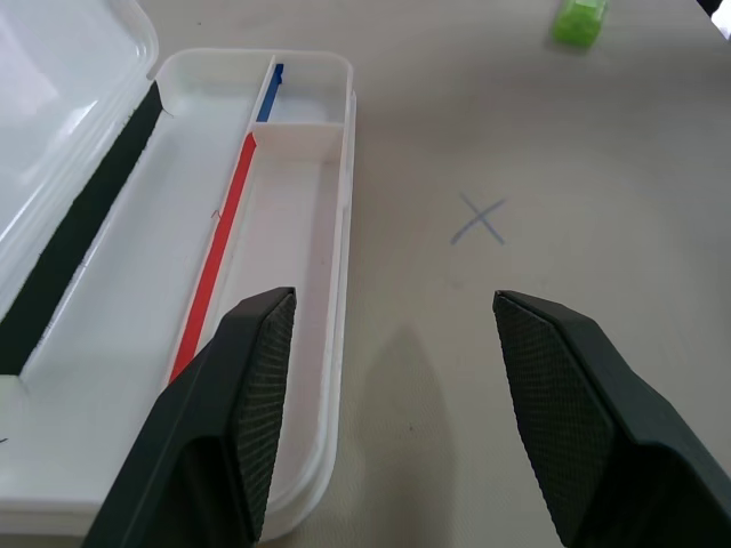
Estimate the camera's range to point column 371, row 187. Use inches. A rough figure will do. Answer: around 7 inches
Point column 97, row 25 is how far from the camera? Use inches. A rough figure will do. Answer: around 7 inches
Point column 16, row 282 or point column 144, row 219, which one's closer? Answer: point column 16, row 282
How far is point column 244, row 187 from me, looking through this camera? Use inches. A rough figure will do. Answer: around 7 inches
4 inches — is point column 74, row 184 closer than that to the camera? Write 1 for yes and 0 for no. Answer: 0
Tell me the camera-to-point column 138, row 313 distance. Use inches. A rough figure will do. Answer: around 5 inches
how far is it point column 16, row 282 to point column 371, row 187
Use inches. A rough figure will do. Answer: around 5 inches
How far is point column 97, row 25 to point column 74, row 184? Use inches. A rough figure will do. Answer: around 3 inches
